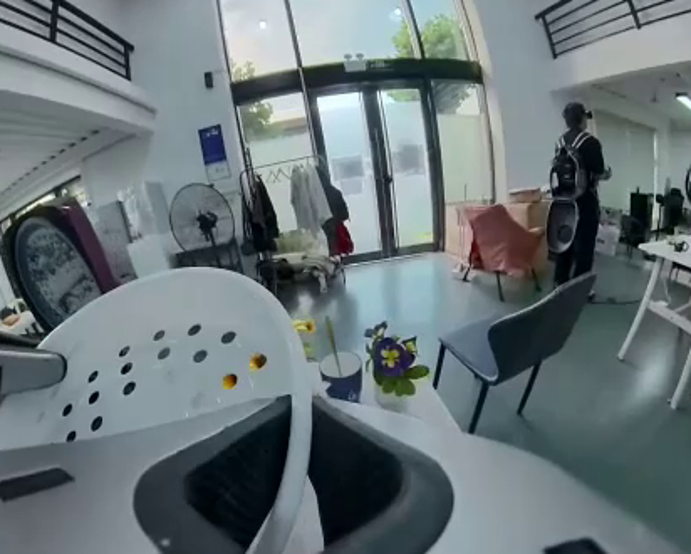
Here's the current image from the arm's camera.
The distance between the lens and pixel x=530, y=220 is 2.30 m.
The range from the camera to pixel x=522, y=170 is 3.20 m.
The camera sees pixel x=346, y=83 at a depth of 2.78 m.
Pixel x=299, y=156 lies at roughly 2.99 m from the camera.
